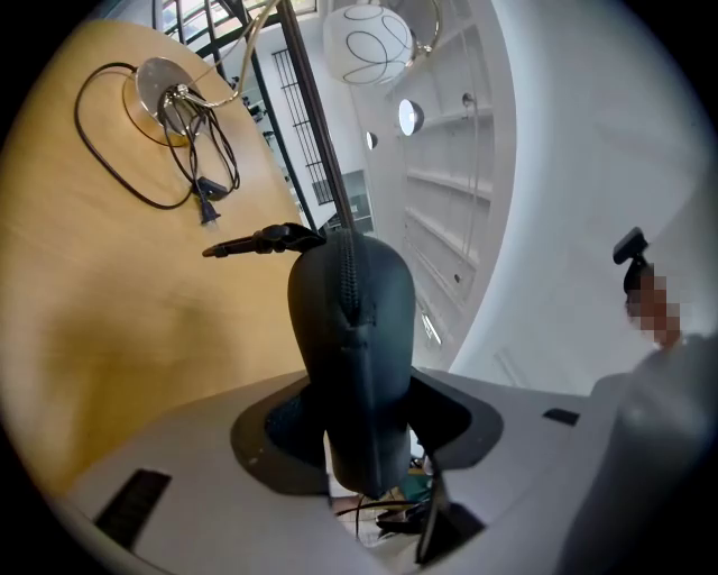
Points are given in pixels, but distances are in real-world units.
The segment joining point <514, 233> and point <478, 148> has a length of 2.24 meters.
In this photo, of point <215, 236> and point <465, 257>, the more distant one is point <465, 257>.
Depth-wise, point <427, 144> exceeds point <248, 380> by 3.02 meters.
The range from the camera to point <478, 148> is 2.07 meters.
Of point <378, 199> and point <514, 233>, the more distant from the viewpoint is point <378, 199>.
